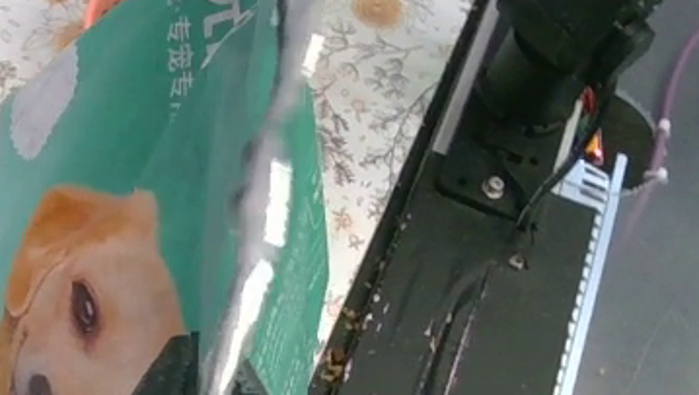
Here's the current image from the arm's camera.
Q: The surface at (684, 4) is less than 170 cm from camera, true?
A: yep
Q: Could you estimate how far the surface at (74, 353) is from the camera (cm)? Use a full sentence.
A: The z-distance from the camera to the surface at (74, 353) is 17.9 cm.
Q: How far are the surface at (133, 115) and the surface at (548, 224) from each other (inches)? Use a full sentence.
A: The segment joining the surface at (133, 115) and the surface at (548, 224) has a length of 16.6 in.
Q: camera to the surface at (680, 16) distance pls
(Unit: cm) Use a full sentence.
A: The range from the camera to the surface at (680, 16) is 72.5 cm.
